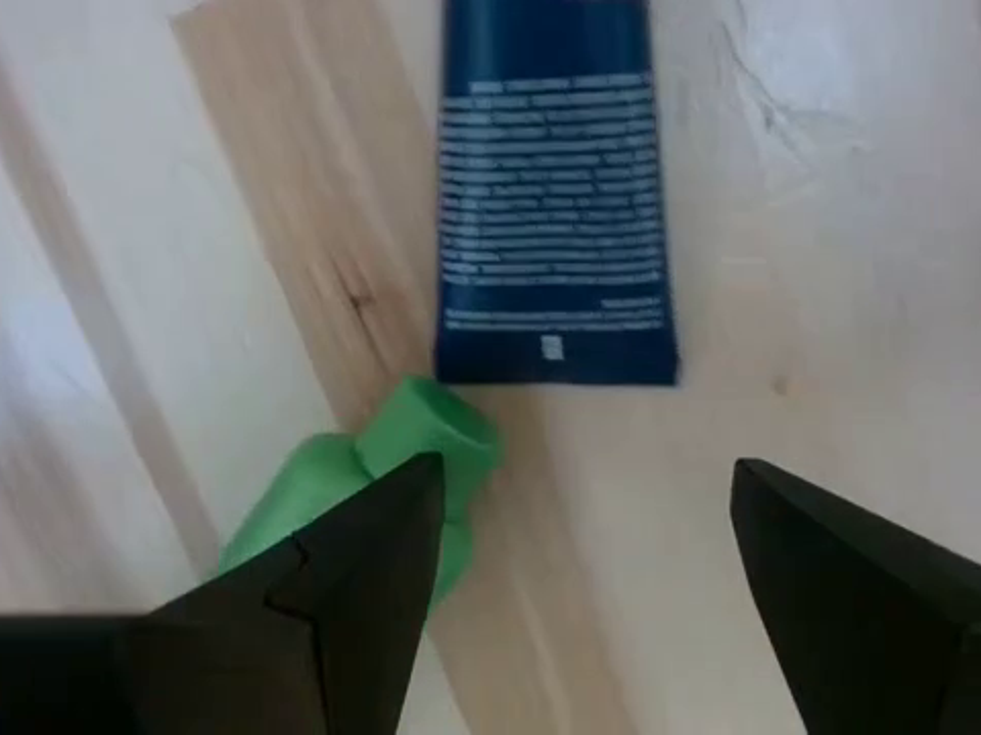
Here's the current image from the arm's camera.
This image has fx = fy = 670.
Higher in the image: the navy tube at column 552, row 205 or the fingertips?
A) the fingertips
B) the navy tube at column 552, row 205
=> B
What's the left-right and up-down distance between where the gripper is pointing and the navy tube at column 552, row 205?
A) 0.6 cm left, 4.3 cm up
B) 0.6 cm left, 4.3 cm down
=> A
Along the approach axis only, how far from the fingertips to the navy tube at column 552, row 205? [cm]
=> 1.2 cm
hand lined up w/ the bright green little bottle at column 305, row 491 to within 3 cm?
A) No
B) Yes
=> A
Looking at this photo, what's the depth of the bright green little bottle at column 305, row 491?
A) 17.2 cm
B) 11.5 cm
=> B
